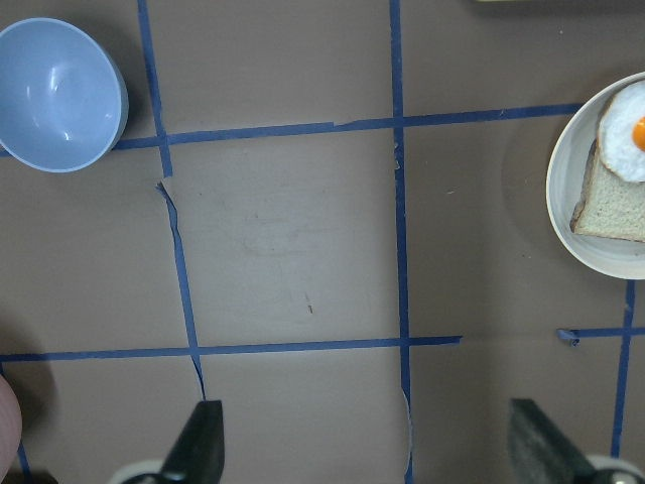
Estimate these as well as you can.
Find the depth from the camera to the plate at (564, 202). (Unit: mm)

462 mm

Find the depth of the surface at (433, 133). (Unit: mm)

463 mm

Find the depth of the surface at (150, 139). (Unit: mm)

477 mm

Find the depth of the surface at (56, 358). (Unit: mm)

545 mm

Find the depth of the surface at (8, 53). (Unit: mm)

425 mm

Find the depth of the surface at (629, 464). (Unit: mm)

544 mm

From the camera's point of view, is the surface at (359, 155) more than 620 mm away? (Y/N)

N

